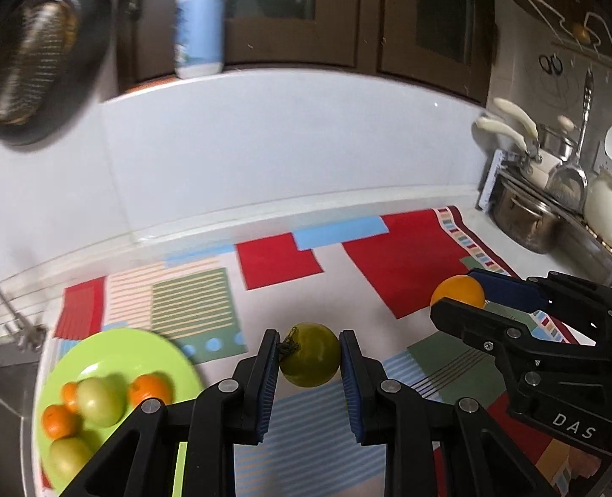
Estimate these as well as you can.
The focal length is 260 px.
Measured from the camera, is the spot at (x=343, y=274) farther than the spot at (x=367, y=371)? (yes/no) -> yes
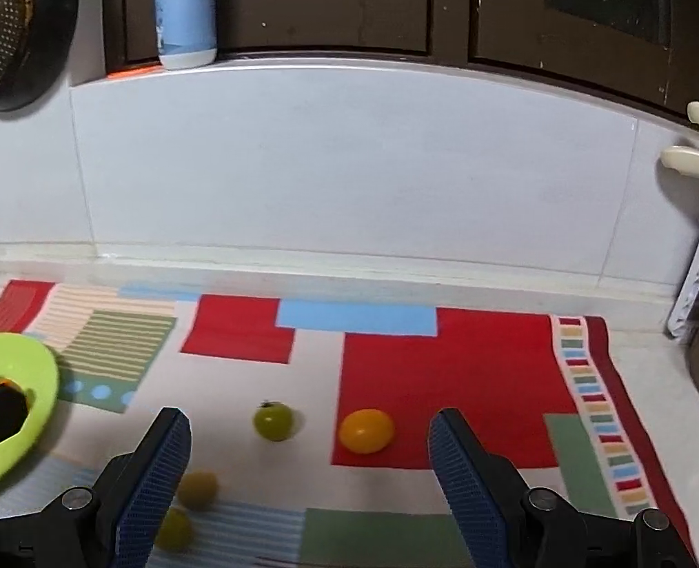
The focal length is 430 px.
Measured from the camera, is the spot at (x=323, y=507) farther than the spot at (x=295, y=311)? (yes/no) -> no
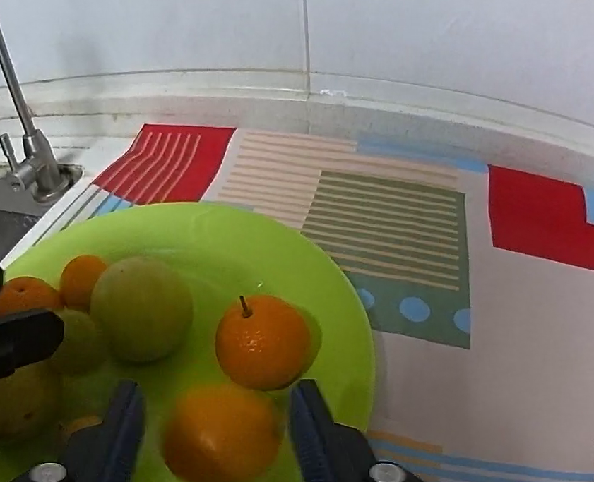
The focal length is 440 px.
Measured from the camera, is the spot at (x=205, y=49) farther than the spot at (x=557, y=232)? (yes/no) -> yes
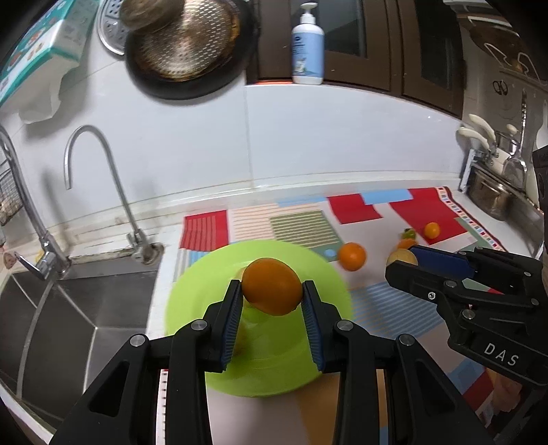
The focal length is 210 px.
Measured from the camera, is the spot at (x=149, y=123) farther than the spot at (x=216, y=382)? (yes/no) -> yes
